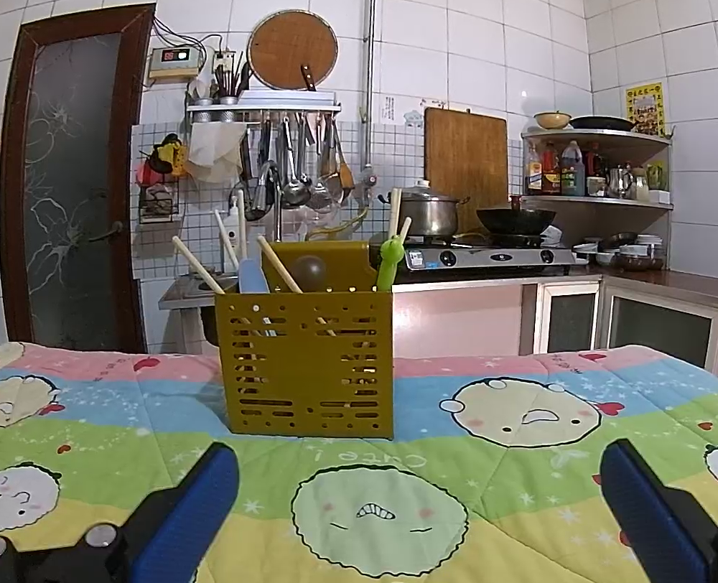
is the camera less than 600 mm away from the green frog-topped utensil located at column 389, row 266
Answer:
Yes.
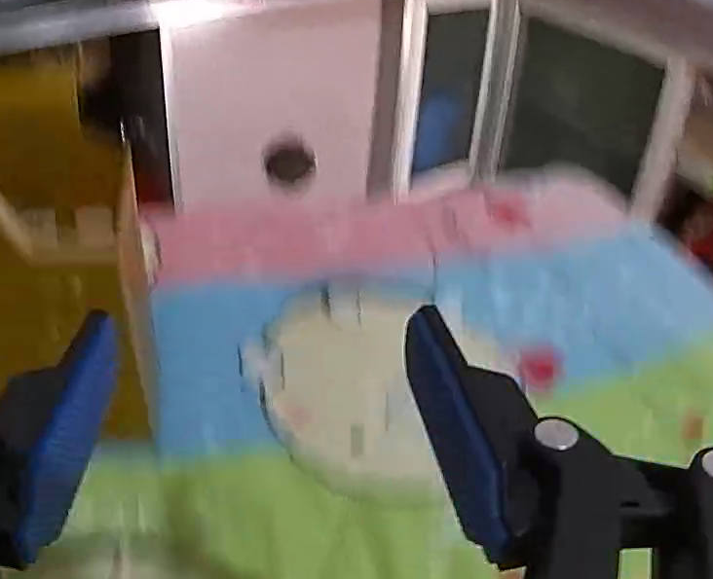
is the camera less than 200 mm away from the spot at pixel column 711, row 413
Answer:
No.
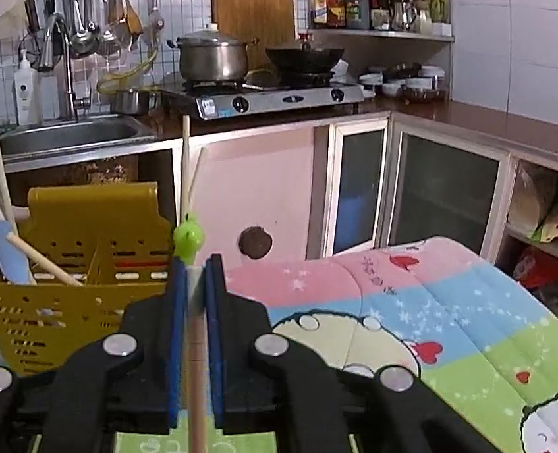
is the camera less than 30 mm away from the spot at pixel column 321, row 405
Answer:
No.
